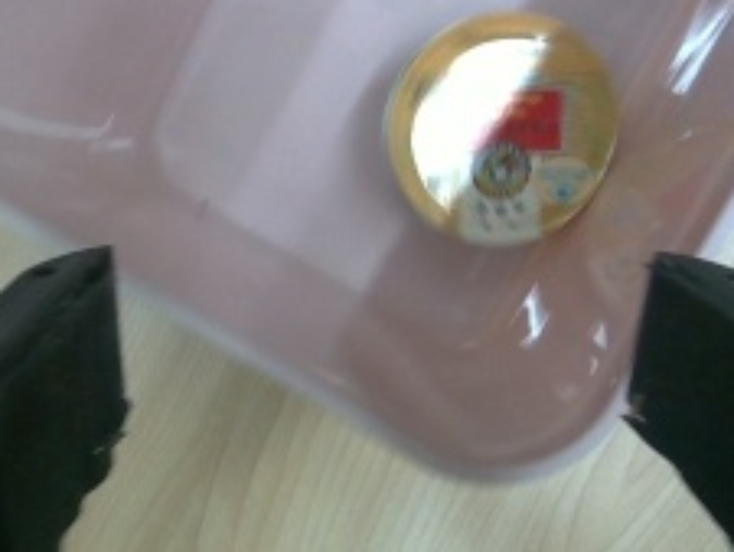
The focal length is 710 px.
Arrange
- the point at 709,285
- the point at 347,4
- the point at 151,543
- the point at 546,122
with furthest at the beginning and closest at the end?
1. the point at 151,543
2. the point at 347,4
3. the point at 546,122
4. the point at 709,285

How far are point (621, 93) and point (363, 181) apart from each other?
0.296 feet

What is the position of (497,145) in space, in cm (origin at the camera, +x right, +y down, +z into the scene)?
(4.0, -4.1, 22.6)

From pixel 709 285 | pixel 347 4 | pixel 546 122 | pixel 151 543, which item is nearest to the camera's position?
pixel 709 285

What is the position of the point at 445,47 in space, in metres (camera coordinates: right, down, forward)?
(0.024, -0.072, 0.225)

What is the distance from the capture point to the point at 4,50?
15.5cm

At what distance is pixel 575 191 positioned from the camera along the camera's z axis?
0.224m

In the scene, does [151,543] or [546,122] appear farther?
[151,543]

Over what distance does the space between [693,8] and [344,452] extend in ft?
0.630

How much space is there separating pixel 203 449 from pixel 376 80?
0.151m

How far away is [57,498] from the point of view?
7.8 centimetres

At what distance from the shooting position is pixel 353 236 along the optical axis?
0.830ft

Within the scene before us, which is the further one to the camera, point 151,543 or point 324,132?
point 151,543

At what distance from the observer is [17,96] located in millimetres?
166

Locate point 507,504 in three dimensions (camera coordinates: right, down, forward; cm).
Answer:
(5.0, 8.3, 26.2)

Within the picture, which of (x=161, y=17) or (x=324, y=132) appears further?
(x=324, y=132)

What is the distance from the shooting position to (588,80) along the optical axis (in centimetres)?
22.4

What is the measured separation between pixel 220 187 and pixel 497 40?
0.350 ft

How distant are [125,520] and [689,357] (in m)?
0.241

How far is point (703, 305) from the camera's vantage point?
3.48 inches

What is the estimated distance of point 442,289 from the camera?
0.824 ft

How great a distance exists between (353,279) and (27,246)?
12.8cm

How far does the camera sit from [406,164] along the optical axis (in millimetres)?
228
